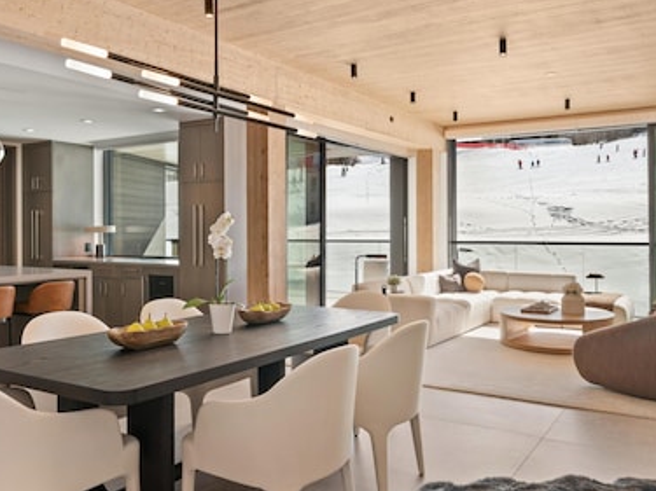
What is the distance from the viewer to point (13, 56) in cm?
454

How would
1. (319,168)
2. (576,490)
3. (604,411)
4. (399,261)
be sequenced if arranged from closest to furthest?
1. (576,490)
2. (604,411)
3. (319,168)
4. (399,261)

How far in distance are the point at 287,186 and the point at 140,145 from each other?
270 cm

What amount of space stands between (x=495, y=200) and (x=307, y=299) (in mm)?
3623

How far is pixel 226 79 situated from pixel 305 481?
3.89 metres

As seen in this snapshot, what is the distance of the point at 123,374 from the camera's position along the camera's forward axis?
222 centimetres

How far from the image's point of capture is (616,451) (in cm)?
333

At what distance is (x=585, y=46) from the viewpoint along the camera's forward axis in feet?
17.1

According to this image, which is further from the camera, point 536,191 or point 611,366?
point 536,191

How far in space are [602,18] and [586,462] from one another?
325 cm

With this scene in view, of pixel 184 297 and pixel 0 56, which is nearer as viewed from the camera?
pixel 0 56

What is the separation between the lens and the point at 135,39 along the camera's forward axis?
442 centimetres

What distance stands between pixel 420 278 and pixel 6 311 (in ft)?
15.0

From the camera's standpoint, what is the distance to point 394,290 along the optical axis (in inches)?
280

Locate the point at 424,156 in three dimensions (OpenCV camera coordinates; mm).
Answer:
(1469, -1358, 9213)

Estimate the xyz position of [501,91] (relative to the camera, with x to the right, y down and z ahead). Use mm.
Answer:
(1994, -1770, 6915)

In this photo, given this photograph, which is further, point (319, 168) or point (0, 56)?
point (319, 168)

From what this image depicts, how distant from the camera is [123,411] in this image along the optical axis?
9.75 feet

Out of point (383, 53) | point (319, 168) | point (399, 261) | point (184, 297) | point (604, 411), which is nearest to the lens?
point (604, 411)

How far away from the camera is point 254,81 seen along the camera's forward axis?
5.55m

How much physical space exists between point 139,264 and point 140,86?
432cm

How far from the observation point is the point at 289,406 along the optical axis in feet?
6.99

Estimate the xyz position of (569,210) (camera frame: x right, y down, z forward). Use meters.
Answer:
(3.52, -0.51, 8.76)
